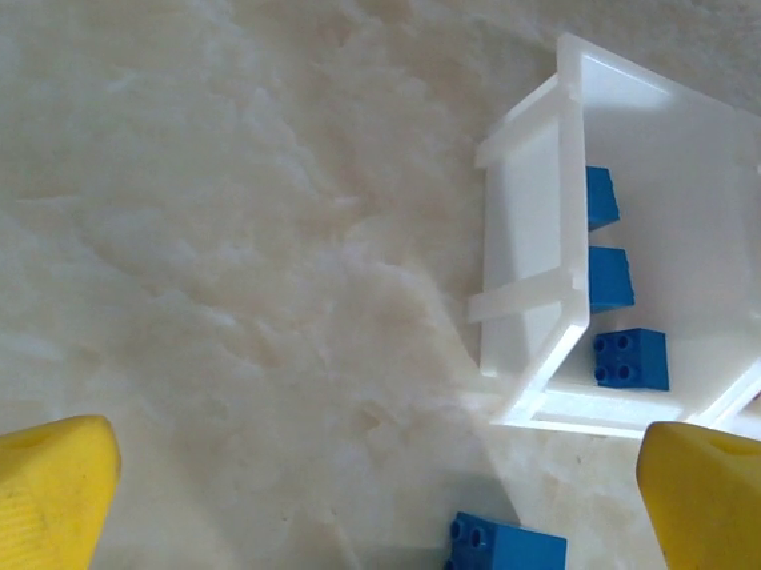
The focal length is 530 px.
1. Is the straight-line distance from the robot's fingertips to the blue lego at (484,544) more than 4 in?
yes
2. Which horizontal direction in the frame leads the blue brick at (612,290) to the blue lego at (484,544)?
left
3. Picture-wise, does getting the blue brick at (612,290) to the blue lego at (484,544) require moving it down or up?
down
